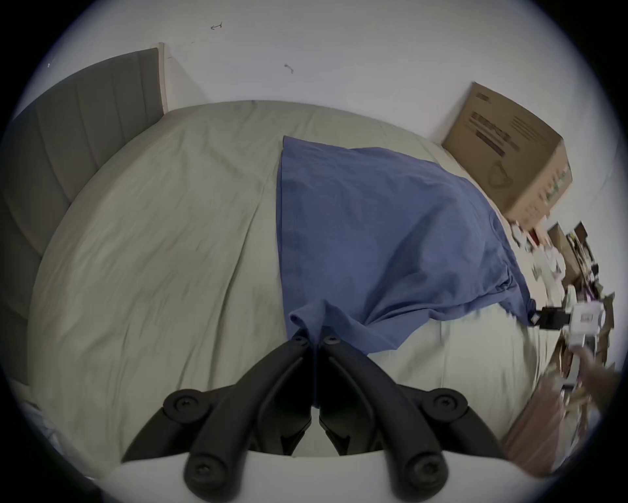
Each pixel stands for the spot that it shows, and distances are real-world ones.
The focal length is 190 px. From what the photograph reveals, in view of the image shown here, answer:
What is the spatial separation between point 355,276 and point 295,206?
0.12m

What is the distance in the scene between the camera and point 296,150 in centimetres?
33.6

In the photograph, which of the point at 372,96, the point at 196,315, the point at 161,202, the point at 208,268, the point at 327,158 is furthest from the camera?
the point at 372,96

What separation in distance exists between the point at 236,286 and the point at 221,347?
0.197ft

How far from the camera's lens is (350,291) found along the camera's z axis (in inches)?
7.36

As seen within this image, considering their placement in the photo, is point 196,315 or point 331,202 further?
point 331,202

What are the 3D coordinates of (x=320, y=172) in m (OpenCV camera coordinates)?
(0.011, -0.133, 0.292)

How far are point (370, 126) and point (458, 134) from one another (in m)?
0.62

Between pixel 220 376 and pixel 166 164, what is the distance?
1.245ft

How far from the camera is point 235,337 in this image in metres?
0.14

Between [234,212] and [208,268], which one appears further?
[234,212]

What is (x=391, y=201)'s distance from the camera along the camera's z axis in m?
0.28

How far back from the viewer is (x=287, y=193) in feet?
0.82

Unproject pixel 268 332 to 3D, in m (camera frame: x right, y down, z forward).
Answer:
(-0.040, 0.070, 0.150)

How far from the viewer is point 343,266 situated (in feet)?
0.66

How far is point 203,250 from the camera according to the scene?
7.16 inches

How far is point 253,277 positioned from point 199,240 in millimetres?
81

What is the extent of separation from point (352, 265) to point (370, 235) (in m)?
0.06

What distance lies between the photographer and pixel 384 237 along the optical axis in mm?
238

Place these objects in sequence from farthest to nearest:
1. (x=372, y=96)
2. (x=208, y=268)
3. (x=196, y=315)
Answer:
(x=372, y=96), (x=208, y=268), (x=196, y=315)

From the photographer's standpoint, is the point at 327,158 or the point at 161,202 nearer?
the point at 161,202

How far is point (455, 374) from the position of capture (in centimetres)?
14.4

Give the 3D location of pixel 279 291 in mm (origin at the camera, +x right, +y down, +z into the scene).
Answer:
(-33, 38, 174)
